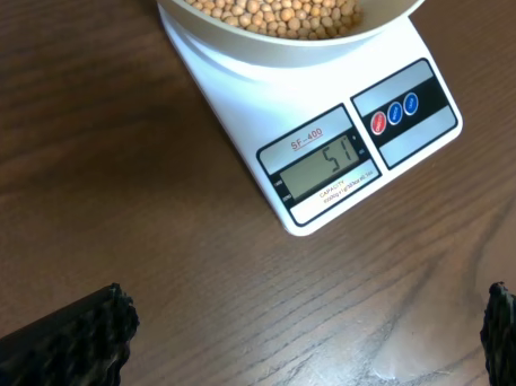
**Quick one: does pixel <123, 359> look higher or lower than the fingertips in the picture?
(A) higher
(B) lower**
B

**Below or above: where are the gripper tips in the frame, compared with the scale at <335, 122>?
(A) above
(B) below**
B

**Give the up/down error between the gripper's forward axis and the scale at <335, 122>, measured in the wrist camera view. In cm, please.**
up 0.3 centimetres

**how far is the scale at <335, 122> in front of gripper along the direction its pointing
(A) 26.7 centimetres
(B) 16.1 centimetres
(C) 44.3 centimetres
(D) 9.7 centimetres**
B

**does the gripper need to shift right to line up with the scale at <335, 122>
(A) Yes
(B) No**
A

